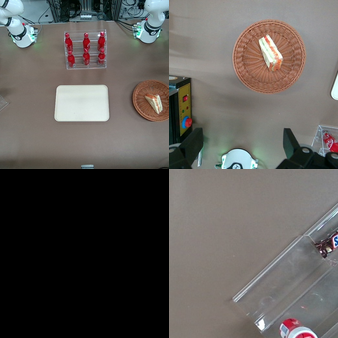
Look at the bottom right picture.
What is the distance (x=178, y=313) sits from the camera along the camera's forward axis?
600mm

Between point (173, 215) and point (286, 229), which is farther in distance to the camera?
point (286, 229)

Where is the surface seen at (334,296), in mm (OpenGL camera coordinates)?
(191, -105, -647)

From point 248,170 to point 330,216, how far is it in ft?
0.709

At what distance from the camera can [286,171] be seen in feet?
2.049

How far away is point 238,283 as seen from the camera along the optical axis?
617 millimetres

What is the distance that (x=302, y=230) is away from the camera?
2.084ft

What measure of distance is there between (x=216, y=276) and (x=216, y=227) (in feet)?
0.373

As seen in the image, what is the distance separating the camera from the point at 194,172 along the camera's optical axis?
1.951ft

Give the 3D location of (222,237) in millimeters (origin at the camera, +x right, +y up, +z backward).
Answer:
(-73, 39, -610)

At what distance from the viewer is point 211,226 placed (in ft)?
1.984

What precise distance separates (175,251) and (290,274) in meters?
0.279

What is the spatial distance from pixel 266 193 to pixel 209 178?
13.6 cm

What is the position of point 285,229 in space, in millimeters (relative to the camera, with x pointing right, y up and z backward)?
(74, 55, -630)

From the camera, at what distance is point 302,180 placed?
631mm

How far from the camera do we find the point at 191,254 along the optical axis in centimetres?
60.0

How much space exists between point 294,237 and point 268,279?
117mm

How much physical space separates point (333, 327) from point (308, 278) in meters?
0.130

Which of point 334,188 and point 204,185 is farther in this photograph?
point 334,188

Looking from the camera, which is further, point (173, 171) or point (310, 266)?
point (310, 266)

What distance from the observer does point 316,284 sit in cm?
63.7
